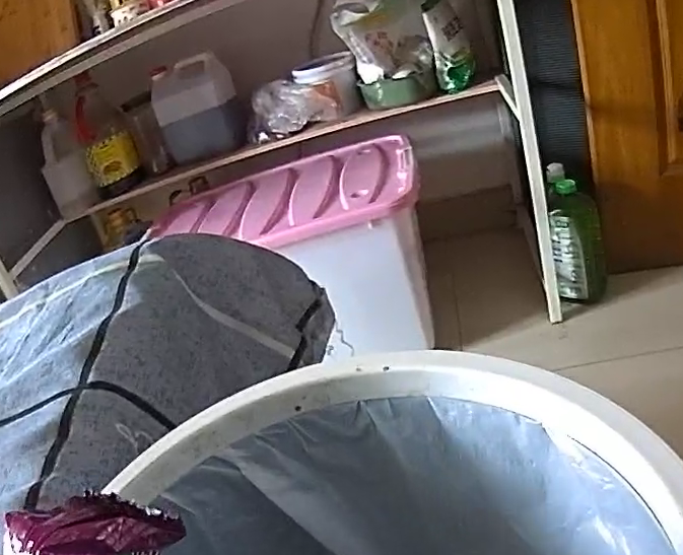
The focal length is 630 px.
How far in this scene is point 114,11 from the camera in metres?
1.191

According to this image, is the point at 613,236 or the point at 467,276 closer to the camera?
the point at 613,236

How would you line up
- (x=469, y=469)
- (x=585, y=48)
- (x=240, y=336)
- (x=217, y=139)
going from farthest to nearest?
1. (x=217, y=139)
2. (x=585, y=48)
3. (x=240, y=336)
4. (x=469, y=469)

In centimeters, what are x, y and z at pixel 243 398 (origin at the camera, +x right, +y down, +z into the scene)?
(-4.2, 4.9, 25.7)

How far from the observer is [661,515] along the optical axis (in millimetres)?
148

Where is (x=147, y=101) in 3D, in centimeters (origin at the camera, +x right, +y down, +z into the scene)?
(-42.7, -39.4, 128.1)

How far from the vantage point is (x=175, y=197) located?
138.6cm

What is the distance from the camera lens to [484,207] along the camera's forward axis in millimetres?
1419

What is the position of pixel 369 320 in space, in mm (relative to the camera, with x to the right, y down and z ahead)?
(48, 71, 1046)

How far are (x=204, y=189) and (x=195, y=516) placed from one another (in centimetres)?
117.5

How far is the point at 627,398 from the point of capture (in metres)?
0.872

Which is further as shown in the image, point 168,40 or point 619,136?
point 168,40

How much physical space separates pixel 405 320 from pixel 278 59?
679mm

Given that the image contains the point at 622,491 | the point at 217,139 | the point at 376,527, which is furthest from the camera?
the point at 217,139

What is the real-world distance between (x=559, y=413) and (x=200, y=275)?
1.116 ft

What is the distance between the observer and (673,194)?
3.467ft

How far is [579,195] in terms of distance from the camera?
1031 millimetres

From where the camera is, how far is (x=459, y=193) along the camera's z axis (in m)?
1.402

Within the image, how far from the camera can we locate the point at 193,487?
0.248m

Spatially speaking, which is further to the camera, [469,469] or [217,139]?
[217,139]

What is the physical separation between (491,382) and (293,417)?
0.279ft

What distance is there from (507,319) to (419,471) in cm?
93.5

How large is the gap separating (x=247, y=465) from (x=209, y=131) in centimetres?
110.5
